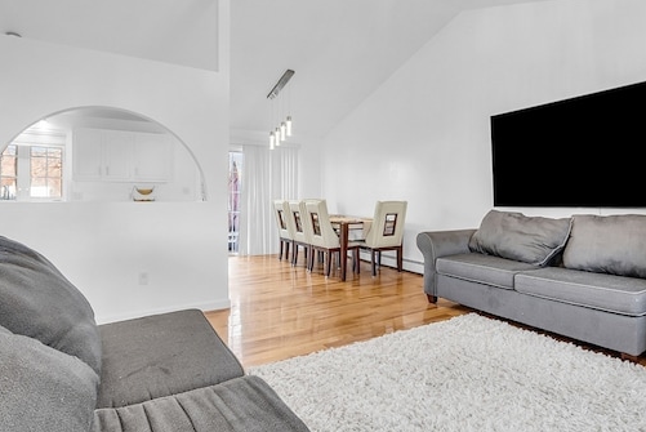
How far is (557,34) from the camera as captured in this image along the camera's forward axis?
3.60 meters

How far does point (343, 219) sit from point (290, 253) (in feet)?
6.49

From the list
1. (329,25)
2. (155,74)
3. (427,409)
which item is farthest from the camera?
(329,25)

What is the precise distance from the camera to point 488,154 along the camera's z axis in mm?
4320

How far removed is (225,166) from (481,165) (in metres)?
2.97

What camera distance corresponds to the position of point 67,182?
5.61 m

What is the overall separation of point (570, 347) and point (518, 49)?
3134mm

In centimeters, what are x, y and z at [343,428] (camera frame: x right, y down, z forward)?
(10, 96, 173)

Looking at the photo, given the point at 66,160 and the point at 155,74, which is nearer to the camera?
the point at 155,74

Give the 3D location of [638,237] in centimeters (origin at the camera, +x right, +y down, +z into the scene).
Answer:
(233, 16, 266)

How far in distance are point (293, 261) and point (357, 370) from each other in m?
3.78

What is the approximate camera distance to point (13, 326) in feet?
3.50

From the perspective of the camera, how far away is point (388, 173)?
231 inches

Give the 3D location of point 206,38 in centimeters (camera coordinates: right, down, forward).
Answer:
(-134, -208, 431)

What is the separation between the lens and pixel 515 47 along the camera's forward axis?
4.00 m

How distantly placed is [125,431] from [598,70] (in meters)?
4.30

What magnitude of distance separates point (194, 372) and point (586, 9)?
4.38m

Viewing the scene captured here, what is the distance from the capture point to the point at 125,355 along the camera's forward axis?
1.51 metres

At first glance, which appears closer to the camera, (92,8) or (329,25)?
(92,8)

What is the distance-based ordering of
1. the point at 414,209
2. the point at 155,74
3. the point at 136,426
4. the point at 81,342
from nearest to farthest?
the point at 136,426 < the point at 81,342 < the point at 155,74 < the point at 414,209

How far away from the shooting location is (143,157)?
19.6 ft

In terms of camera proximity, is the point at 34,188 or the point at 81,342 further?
the point at 34,188

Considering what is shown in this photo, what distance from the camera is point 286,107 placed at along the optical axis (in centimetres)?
616
